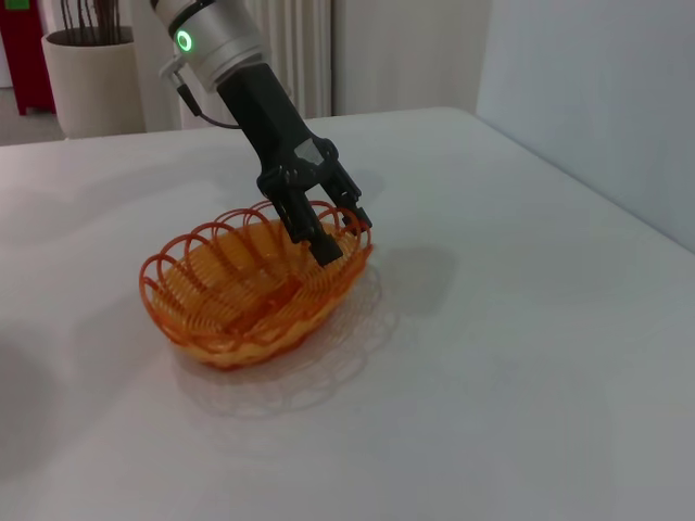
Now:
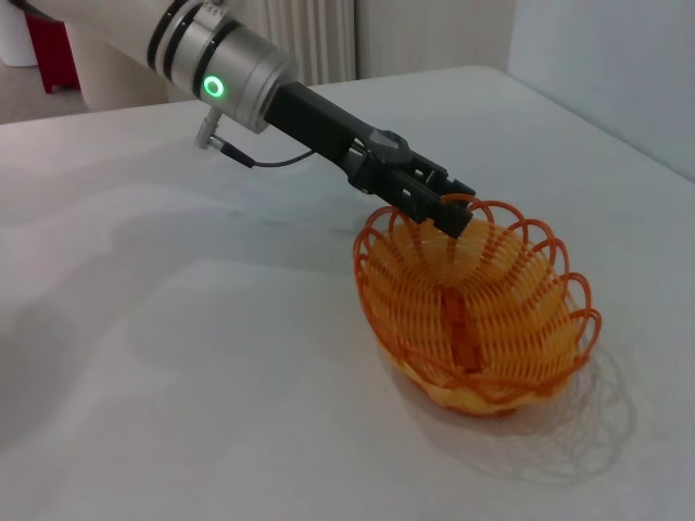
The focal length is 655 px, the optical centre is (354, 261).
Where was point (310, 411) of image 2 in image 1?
[285, 430]
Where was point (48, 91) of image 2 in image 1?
[22, 113]
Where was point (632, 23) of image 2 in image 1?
[592, 74]
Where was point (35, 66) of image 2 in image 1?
[10, 88]
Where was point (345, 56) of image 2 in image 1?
[322, 91]
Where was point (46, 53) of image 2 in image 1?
[22, 76]
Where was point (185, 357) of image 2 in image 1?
[165, 377]
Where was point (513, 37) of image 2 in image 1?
[482, 81]
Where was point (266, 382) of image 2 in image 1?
[244, 402]
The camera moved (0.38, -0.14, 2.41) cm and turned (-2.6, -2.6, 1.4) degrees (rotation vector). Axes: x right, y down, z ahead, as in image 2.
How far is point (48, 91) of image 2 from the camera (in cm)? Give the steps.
In image 1: (22, 113)
Lens distortion: small
With the camera's turn undone = (22, 113) rotated by (2.6, 2.6, -1.4) degrees = (51, 93)
Shift in x = 51 - 48 = 3 px, too small to triangulate
Estimated depth ~ 240.1 cm
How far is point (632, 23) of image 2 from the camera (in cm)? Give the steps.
In image 1: (592, 74)
Lens distortion: small
With the camera's turn undone = (592, 74) rotated by (2.6, 2.6, -1.4) degrees = (625, 31)
Shift in y = 31 - 23 = 8 px, too small to triangulate
Estimated depth ~ 58.5 cm
